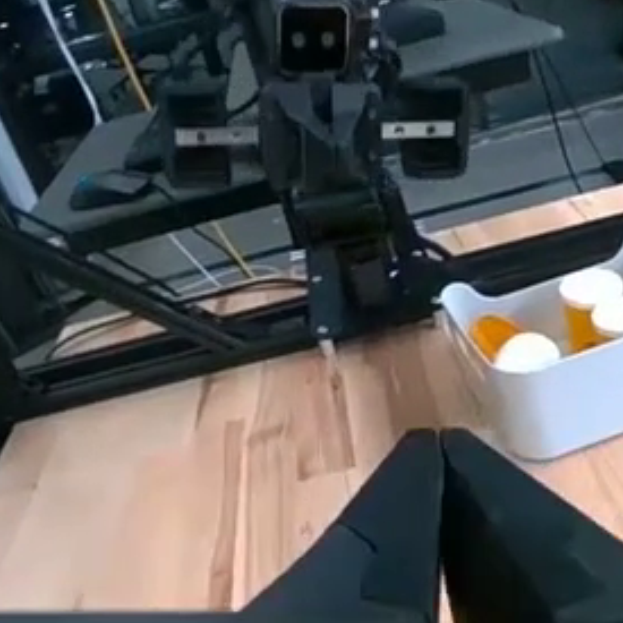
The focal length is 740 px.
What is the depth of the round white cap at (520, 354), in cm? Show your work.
Physical span ≈ 4.0 cm
Edges: (494, 363), (554, 343)
Span in the image = √((554 - 494)² + (363 - 343)²) = 63 px
Depth = focal length × physical span / span in the image = 740 × 4.0 / 63 = 47.0 cm
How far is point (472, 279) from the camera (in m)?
0.69
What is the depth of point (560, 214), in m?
0.80
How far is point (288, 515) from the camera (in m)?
0.50
